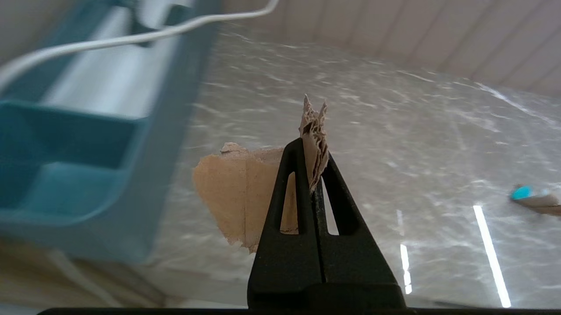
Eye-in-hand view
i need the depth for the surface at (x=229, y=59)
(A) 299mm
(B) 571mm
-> B
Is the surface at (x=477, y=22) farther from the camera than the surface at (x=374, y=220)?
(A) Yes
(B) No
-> A
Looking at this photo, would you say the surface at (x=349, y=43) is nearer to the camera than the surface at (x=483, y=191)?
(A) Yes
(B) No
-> B
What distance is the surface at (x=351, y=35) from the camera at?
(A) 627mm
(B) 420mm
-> A
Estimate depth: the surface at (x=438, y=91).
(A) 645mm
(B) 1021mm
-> A
